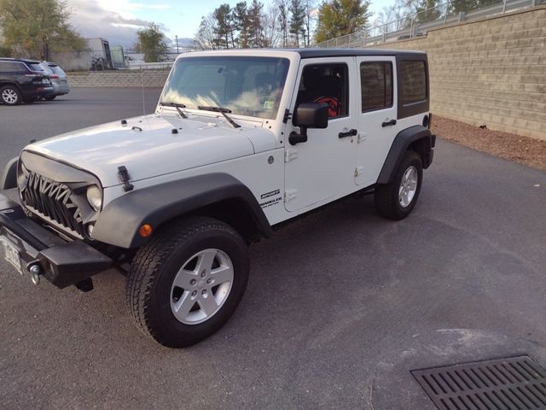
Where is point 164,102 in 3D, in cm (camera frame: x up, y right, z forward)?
(99, -106, 381)

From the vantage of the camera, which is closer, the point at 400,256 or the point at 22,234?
the point at 22,234

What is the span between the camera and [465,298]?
322 centimetres

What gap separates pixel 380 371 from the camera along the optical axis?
8.03 ft

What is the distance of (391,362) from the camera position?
2.53 m

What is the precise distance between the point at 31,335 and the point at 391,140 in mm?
3787

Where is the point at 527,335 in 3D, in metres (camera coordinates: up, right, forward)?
(-0.92, 1.80, 2.77)

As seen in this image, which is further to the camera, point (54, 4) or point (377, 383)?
point (54, 4)

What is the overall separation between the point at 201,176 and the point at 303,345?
4.37 feet

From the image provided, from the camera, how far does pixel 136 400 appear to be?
2.22 m

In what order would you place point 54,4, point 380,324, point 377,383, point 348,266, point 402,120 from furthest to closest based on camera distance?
point 54,4 → point 402,120 → point 348,266 → point 380,324 → point 377,383

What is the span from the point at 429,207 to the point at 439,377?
3.24 m

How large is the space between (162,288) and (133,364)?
0.57m

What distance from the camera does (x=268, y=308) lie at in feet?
10.1

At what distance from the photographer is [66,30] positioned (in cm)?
4431

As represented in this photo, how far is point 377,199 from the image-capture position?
4.62 meters

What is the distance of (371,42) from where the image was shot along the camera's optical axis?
22.0 meters

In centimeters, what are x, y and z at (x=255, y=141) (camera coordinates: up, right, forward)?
(47, -13, 289)

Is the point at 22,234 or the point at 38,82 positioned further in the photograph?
the point at 38,82

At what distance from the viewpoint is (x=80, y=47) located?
45094 millimetres

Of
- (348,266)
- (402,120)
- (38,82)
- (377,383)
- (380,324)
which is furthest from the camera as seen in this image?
(38,82)

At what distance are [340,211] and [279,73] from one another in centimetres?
245

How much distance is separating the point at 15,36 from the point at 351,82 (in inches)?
1988
